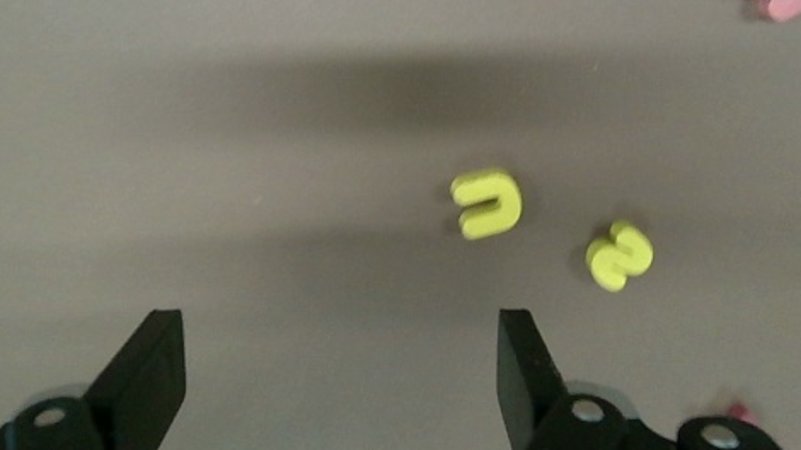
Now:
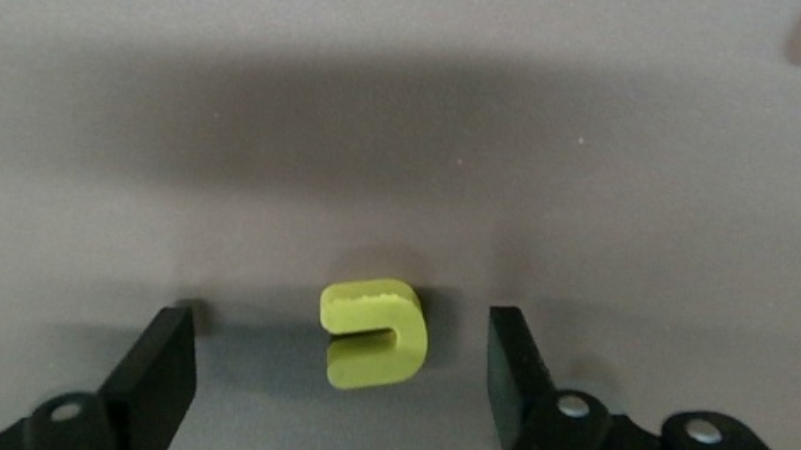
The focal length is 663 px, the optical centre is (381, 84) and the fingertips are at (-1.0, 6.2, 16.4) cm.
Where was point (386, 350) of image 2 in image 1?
[496, 211]
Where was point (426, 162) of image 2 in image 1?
[504, 94]
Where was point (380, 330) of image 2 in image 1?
[491, 200]
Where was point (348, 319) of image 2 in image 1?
[471, 195]
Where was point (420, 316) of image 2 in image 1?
[515, 188]
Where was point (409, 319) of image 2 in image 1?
[508, 191]
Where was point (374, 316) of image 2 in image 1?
[486, 191]
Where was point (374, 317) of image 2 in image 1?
[486, 192]
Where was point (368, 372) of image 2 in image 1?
[487, 226]
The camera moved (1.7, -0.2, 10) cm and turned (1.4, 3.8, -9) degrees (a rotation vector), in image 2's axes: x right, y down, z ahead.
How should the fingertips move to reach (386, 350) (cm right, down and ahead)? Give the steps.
Same point in image 1: (496, 211)
Lens distortion: small
With the camera's turn undone = (496, 211) rotated by (-1.4, -3.8, 9) degrees = (429, 240)
Shift in y = 240 − 350 = -110 px
Pixels from centre = 240 − 84 = 156 px
Depth = (focal length × move down − pixels from centre × move ahead) / shift = (663 × (-0.2) − 156 × 10) / (-110) = (-132.6 − 1560) / (-110) = -1692.6 / (-110) = 15.4 cm
Right of the camera = (x − centre x) × depth / focal length = (386 − 381) × 15.4 / 663 = 0.1 cm
Down from the camera = (y − centre y) × depth / focal length = (350 − 84) × 15.4 / 663 = 6.2 cm
Offset = (right, down, depth) − fingertips = (0.1, 6.2, 15.4) − (-1.0, 6.2, 16.4) = (1.1, 0.0, -1.0) cm
Would closing now pinch that exact spot? yes
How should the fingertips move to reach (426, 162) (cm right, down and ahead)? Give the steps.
Same point in image 1: (504, 94)
Lens distortion: small
With the camera's turn undone = (504, 94) rotated by (-1.4, -3.8, 9) degrees = (455, 126)
Shift in y = 126 − 162 = -36 px
Pixels from centre = 126 − 84 = 42 px
Depth = (focal length × move down − pixels from centre × move ahead) / shift = (663 × (-0.2) − 42 × 10) / (-36) = (-132.6 − 420) / (-36) = -552.6 / (-36) = 15.4 cm
Right of the camera = (x − centre x) × depth / focal length = (426 − 381) × 15.4 / 663 = 1.0 cm
Down from the camera = (y − centre y) × depth / focal length = (162 − 84) × 15.4 / 663 = 1.8 cm
Offset = (right, down, depth) − fingertips = (1.0, 1.8, 15.4) − (-1.0, 6.2, 16.4) = (2.0, -4.4, -1.0) cm
Would closing now pinch that exact spot? no
